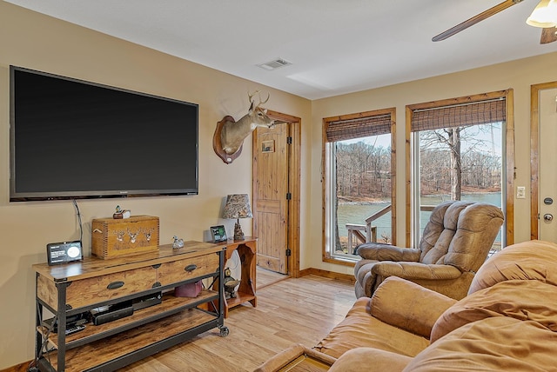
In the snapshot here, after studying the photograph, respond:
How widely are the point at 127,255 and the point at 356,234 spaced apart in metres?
3.07

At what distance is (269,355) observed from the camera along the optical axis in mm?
2676

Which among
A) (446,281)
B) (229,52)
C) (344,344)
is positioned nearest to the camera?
(344,344)

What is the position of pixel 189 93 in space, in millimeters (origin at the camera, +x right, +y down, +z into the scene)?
(-894, -928, 3438)

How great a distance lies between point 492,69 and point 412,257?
2133 millimetres

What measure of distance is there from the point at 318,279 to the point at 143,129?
121 inches

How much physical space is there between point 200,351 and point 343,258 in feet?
8.45

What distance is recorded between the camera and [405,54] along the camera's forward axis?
3.29 m

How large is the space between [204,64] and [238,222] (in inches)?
67.7

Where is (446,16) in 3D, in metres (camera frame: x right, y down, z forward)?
(1.24, -1.25, 2.54)

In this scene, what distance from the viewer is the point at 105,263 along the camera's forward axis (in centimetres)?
236

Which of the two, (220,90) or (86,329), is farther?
(220,90)

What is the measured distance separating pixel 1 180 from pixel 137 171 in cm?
91

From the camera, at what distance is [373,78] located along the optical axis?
4.05 m

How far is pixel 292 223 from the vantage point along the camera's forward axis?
15.8ft

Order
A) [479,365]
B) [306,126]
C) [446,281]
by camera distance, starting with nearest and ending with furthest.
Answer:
[479,365], [446,281], [306,126]

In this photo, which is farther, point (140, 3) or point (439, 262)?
point (439, 262)

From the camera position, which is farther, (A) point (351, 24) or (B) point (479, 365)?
(A) point (351, 24)

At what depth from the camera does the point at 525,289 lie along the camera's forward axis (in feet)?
3.38

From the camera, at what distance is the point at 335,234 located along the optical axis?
490 cm

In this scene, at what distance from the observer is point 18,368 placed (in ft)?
7.77

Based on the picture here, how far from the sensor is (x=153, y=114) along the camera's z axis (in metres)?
3.05

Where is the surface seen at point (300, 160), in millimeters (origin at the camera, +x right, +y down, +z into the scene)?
(312, -362, 4832)
